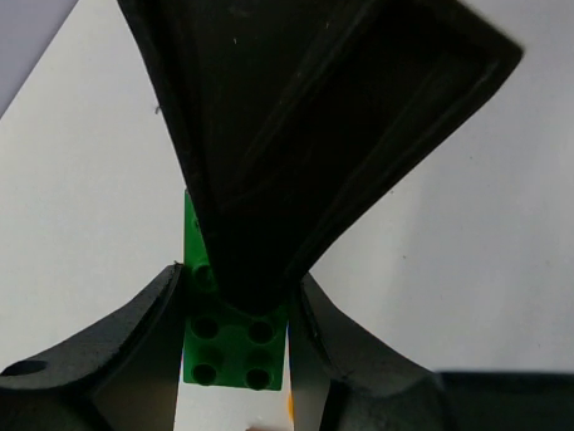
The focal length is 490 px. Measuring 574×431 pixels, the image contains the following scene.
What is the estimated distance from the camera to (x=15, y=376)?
6.5cm

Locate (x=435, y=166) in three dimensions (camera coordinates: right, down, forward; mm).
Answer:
(126, -42, 427)

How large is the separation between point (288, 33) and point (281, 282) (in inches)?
2.13

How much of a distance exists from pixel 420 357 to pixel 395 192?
136 millimetres

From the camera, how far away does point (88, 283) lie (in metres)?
0.446

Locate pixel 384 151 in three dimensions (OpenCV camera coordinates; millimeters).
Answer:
(18, -12, 92)

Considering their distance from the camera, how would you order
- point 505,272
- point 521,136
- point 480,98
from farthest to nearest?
point 521,136
point 505,272
point 480,98

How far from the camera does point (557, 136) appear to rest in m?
0.418

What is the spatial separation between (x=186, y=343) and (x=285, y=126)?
0.259 feet

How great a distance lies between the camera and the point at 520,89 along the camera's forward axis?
0.440 meters

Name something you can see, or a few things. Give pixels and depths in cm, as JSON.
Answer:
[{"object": "green lego plate", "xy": [231, 347], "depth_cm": 14.4}]

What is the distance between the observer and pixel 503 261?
0.387m

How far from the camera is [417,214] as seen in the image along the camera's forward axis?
1.359 ft

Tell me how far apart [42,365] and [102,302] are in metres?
0.390

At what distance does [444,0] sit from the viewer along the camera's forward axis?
73 mm

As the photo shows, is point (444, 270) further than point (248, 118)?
Yes

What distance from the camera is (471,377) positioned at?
0.034 meters

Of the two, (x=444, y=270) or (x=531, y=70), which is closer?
(x=444, y=270)
